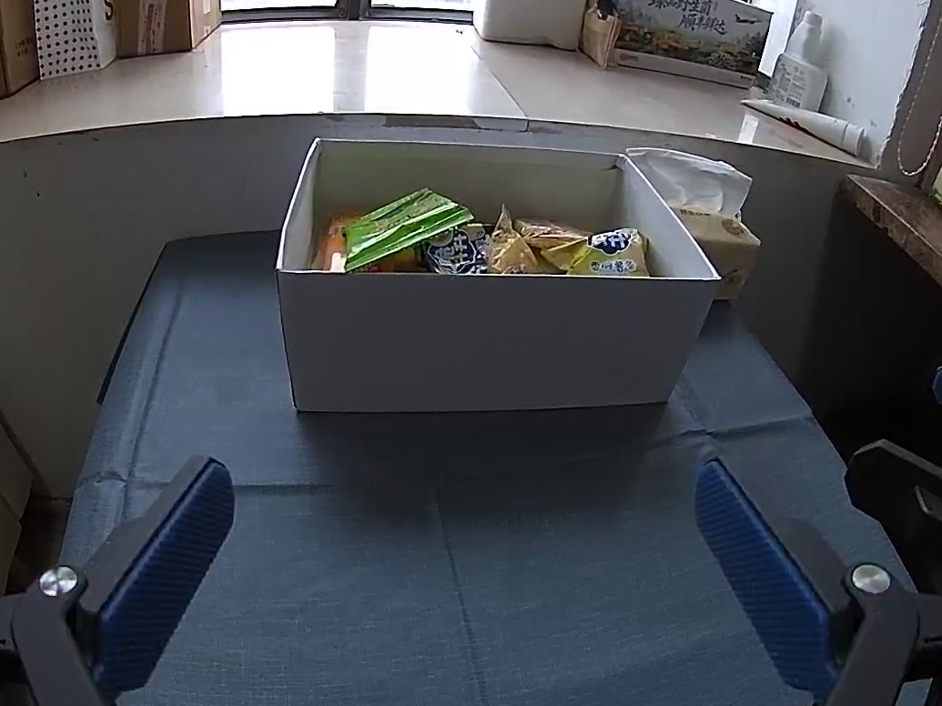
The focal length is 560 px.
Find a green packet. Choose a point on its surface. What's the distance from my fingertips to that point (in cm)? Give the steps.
Where the fingertips would meet: at (467, 444), depth ≈ 13.1 cm
Green packet: at (409, 226), depth ≈ 33.2 cm
Ahead = object depth − fingertip depth = 33.2 − 13.1 = 20.1 cm
Right of the fingertips ≈ -3.5 cm
Down from the fingertips ≈ -7.8 cm
Straight-line distance = √(ahead² + right² + down²) = √(20.1² + (-3.5)² + (-7.8)²) = 21.8 cm
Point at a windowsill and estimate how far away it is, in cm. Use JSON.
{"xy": [334, 69], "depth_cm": 62.4}
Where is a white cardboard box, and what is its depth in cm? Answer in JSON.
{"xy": [493, 337], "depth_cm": 35.6}
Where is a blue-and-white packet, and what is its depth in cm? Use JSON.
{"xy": [457, 251], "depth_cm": 41.4}
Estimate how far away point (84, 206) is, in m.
0.488
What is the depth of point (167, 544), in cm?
8.1
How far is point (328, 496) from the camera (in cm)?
32.8
